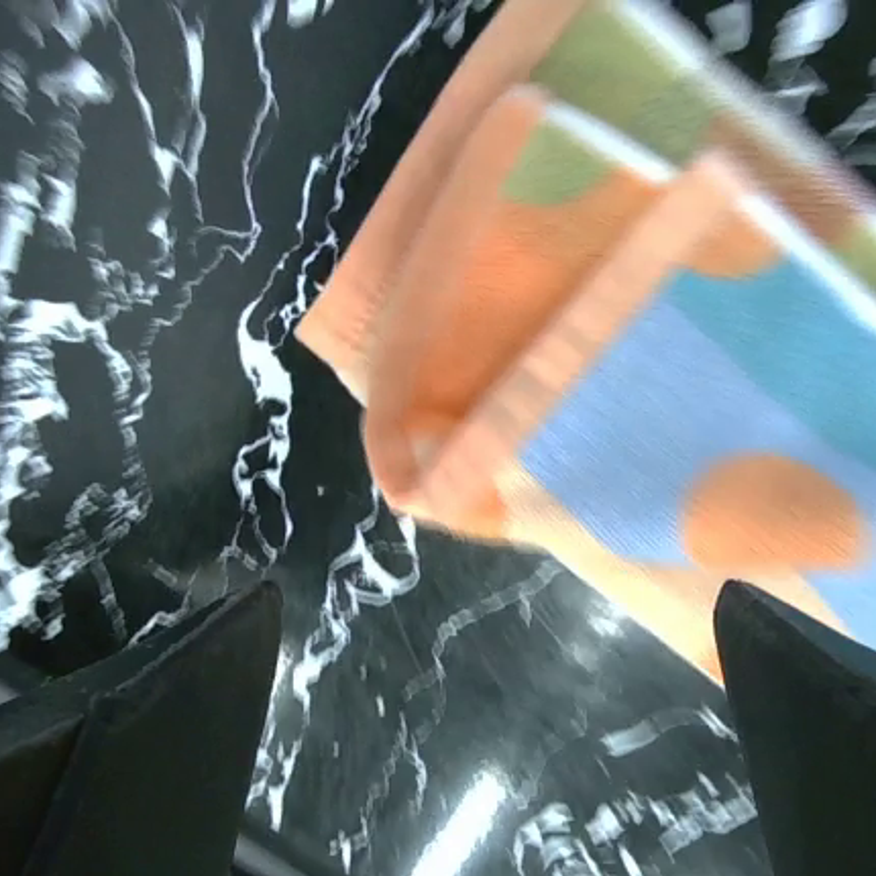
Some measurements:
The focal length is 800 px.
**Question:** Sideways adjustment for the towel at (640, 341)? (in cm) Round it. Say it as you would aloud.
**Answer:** four centimetres right

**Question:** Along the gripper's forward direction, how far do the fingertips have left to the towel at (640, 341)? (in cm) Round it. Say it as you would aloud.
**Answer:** nine centimetres

